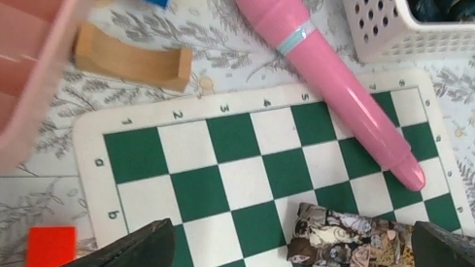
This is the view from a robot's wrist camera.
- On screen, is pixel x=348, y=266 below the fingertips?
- yes
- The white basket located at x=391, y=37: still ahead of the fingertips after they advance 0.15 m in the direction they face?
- yes
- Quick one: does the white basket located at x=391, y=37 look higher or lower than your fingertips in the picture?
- higher
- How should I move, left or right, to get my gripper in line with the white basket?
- right
